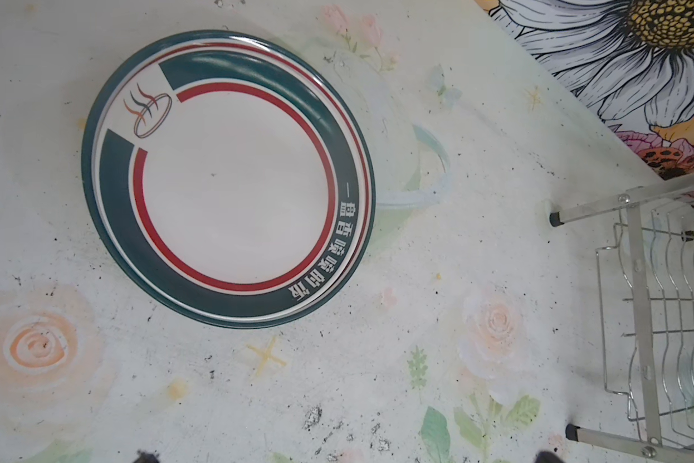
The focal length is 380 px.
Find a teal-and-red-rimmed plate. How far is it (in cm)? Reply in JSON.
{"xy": [230, 172], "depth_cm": 28.2}
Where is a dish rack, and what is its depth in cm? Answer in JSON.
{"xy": [690, 390], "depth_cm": 54.4}
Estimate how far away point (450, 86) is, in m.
0.40
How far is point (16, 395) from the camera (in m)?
0.22
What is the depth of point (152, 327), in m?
0.26
